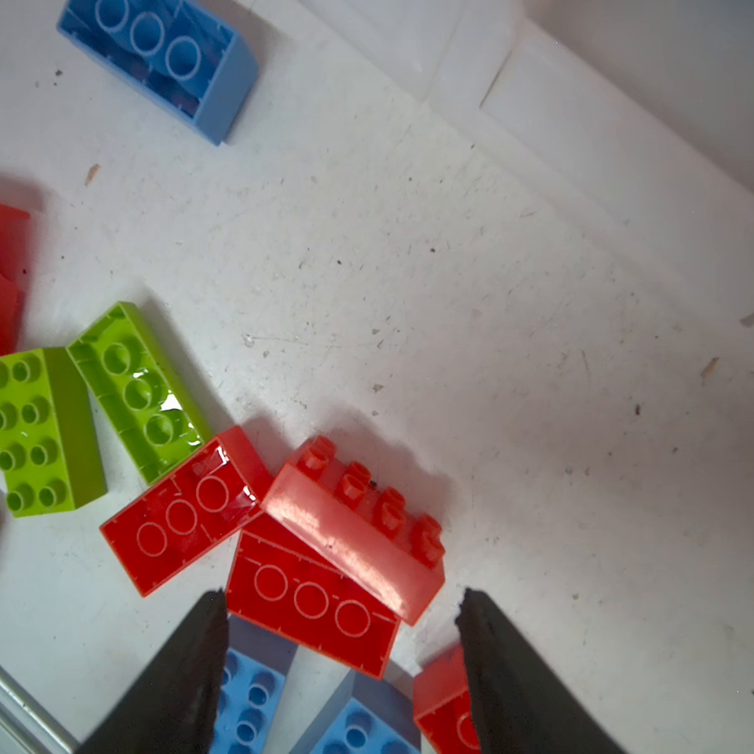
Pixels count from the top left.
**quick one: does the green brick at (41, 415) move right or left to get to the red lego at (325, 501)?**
right

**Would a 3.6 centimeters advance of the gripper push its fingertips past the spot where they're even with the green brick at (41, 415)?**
no

